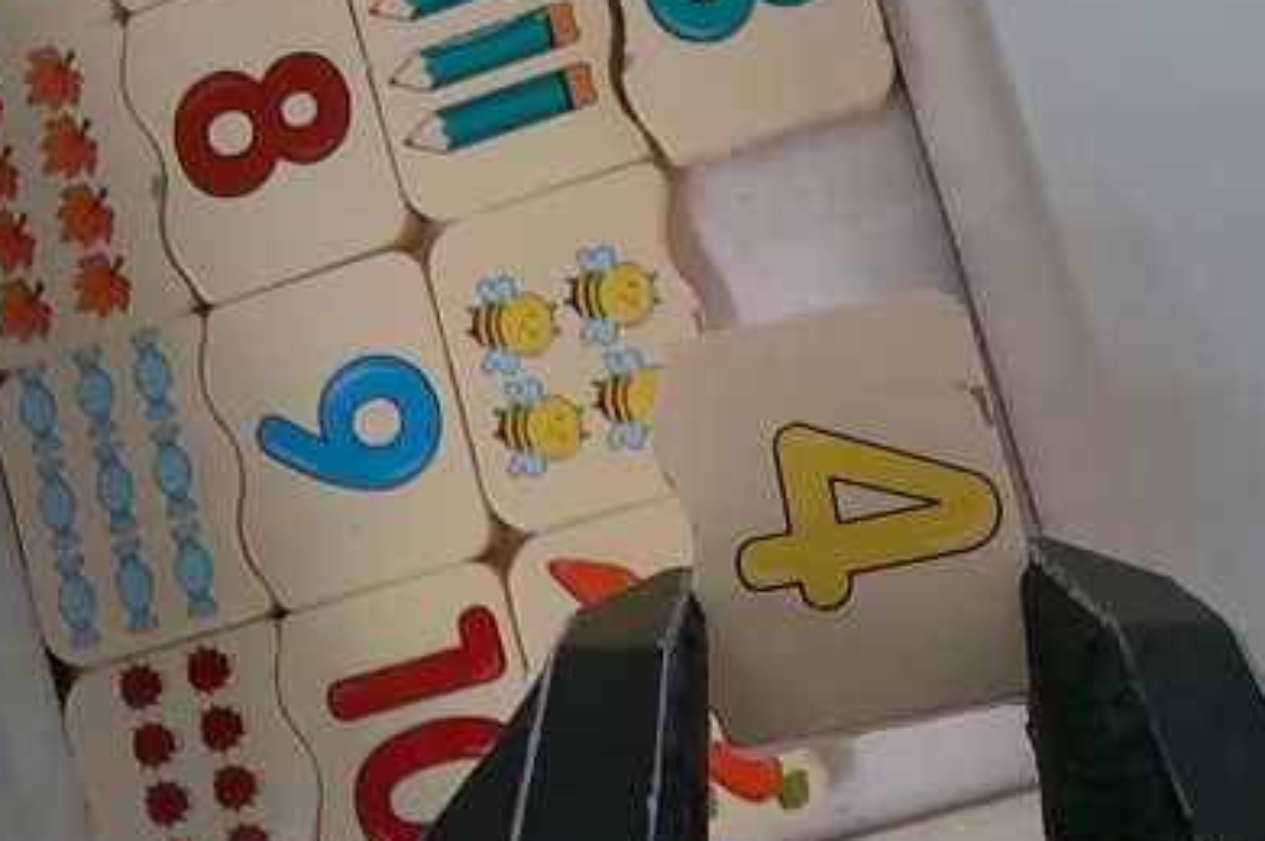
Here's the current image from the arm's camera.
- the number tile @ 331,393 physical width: 2.6 cm
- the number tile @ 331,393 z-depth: 14.1 cm
